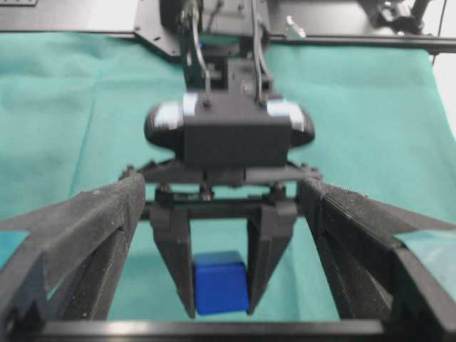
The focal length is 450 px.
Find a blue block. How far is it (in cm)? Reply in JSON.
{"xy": [219, 271], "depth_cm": 27.7}
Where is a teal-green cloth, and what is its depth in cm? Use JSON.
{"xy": [78, 92], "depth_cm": 58.9}
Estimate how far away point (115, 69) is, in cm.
61.9
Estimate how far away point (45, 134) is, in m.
0.54
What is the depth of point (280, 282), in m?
0.43
